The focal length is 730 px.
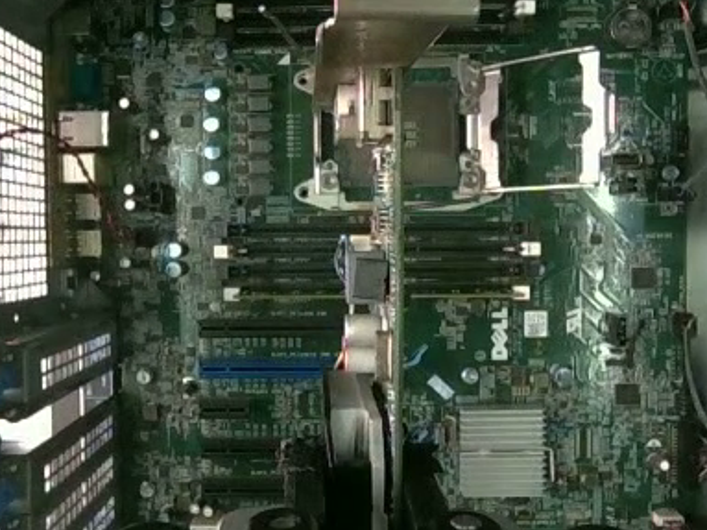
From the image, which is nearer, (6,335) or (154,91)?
(6,335)

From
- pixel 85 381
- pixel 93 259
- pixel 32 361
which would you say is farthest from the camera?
pixel 93 259

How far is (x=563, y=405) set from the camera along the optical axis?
0.364 m

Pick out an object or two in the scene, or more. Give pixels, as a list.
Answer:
- thin dark gpu card [360,133]

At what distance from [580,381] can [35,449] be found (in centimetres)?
25.0

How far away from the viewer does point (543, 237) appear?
361mm

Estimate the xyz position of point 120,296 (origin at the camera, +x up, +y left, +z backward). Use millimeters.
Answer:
(-16, 117, -361)

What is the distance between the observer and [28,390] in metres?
0.258

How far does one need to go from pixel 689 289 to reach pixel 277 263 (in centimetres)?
21.0

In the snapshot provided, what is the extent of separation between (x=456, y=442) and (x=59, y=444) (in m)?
0.186

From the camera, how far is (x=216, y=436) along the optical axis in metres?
0.365

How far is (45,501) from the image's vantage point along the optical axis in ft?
0.894

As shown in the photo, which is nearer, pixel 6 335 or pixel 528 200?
pixel 6 335

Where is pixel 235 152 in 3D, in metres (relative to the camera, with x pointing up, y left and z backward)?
(0.056, 0.059, -0.358)

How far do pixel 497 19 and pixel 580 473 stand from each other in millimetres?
227

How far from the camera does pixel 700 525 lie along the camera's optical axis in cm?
36.6

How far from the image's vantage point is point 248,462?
0.365 metres

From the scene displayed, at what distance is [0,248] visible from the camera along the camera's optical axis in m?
0.276
